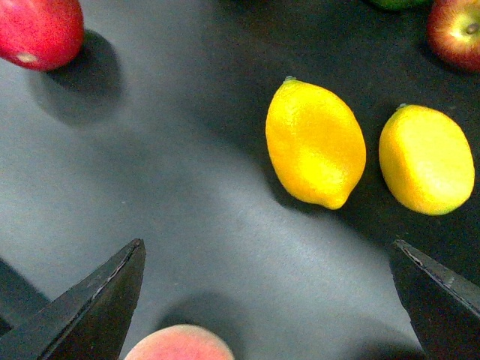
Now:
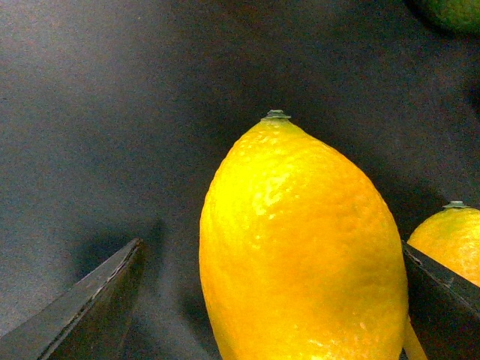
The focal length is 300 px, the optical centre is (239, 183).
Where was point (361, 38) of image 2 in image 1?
[338, 29]
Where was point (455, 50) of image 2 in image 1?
[401, 20]
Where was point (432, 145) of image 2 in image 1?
[394, 78]
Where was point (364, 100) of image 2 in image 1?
[346, 62]
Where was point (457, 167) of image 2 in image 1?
[414, 87]
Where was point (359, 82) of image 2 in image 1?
[341, 53]
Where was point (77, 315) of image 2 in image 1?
on the gripper
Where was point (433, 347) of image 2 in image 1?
on the gripper
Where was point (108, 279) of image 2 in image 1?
on the gripper
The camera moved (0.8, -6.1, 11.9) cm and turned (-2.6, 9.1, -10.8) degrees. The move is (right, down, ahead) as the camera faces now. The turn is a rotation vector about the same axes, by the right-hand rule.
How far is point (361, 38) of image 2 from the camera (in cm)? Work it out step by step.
Same point in image 1: (338, 29)
Lens distortion: small
Corrected for the turn = (338, 29) rotated by (2.6, -9.1, 10.8) degrees = (317, 36)
Shift in x = 317 - 361 = -44 px
Pixels from centre = 317 - 239 = 78 px
Depth = (focal length × move right - pixels from centre × move ahead) / shift = (300 × 0.8 - 78 × 11.9) / (-44) = (240 - 928.2) / (-44) = -688.2 / (-44) = 15.6 cm
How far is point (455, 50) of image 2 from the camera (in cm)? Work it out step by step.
Same point in image 1: (401, 20)
Lens distortion: small
Corrected for the turn = (401, 20) rotated by (2.6, -9.1, 10.8) degrees = (374, 43)
Shift in x = 374 - 455 = -81 px
Pixels from centre = 374 - 239 = 135 px
Depth = (focal length × move right - pixels from centre × move ahead) / shift = (300 × 0.8 - 135 × 11.9) / (-81) = (240 - 1606.5) / (-81) = -1366.5 / (-81) = 16.9 cm
